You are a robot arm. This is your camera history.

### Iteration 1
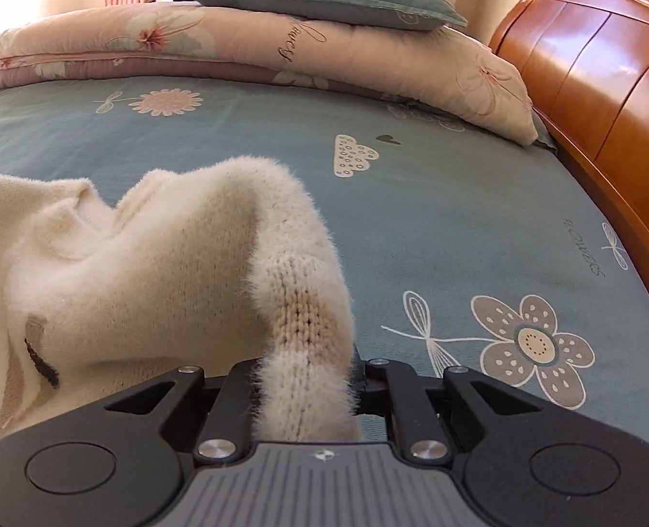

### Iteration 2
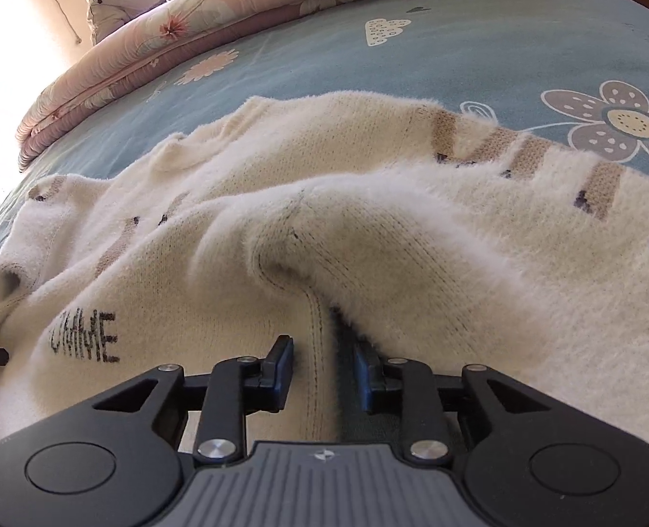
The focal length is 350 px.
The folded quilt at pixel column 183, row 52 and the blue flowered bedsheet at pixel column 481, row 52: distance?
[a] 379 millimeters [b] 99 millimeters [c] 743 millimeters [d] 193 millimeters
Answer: c
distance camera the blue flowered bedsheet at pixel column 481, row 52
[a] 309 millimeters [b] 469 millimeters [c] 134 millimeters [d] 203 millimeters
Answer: a
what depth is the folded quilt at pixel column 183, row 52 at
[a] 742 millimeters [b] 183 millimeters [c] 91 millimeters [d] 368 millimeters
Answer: a
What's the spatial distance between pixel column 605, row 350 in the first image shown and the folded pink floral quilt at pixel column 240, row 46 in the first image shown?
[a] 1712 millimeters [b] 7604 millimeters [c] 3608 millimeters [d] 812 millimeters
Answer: d
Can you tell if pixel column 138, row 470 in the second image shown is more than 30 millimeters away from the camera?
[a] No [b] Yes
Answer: b
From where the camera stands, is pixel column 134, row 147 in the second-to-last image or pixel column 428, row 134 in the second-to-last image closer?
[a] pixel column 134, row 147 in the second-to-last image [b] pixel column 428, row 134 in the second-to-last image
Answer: a
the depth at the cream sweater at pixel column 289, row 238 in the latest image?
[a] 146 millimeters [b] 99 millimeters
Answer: a
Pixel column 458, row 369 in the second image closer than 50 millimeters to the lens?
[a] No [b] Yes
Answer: a
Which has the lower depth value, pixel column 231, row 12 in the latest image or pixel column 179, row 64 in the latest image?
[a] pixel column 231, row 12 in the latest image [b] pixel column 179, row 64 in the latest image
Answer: a
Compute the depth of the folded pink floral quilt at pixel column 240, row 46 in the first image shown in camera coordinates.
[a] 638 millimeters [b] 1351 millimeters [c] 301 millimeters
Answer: a
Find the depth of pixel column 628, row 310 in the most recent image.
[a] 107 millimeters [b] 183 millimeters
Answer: a
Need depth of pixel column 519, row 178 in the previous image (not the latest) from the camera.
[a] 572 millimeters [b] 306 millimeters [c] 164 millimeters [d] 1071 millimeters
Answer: a
